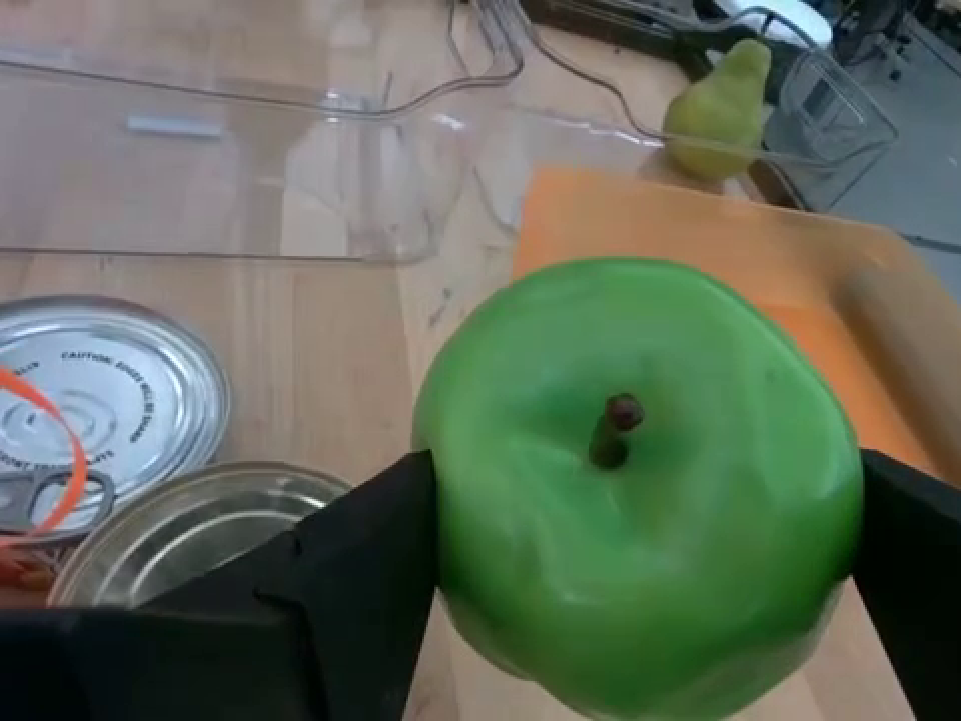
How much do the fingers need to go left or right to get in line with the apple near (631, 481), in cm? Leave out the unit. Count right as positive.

-0.3

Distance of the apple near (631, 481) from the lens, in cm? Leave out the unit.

8.8

